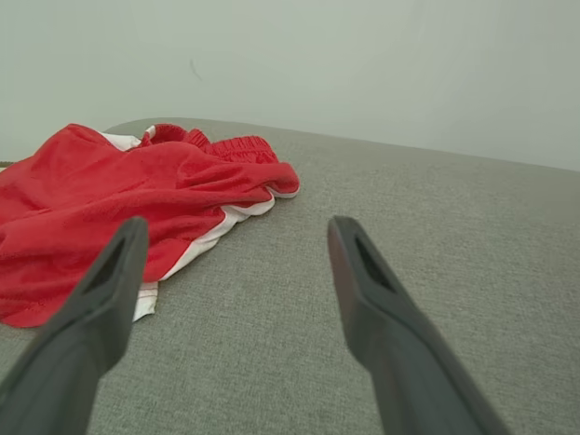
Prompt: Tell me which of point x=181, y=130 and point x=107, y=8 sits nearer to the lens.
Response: Point x=181, y=130

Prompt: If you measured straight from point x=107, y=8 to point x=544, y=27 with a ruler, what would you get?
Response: 595 millimeters

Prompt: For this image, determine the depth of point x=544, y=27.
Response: 594 millimeters

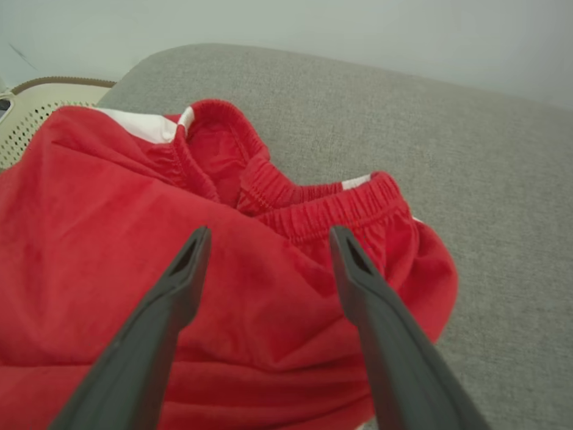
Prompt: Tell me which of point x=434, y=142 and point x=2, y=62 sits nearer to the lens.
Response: Point x=434, y=142

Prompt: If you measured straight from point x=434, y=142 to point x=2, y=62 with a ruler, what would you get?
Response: 663 millimeters

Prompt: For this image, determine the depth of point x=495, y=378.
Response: 123 millimeters

